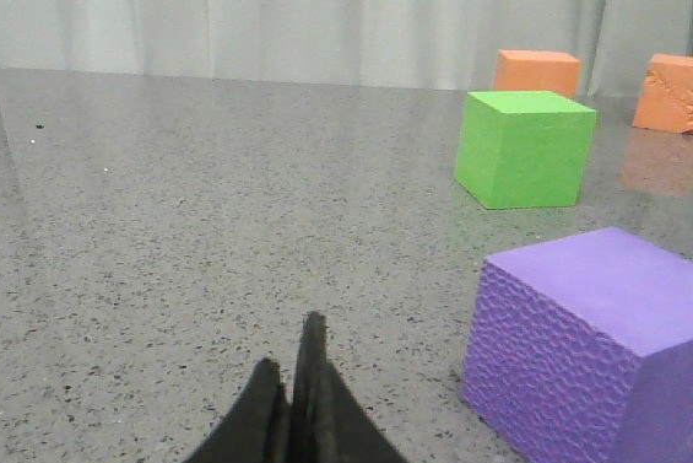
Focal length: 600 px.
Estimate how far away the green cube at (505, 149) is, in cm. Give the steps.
True size ~ 8.1 cm
Endpoints: (459, 149), (588, 149)
Size in the image = 588 - 459 = 129 px
Depth = focal length * true size / size in the image = 600 * 8.1 / 129 = 37.7 cm
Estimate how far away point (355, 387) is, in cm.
22.7
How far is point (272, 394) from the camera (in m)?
0.105
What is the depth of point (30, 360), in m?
0.239
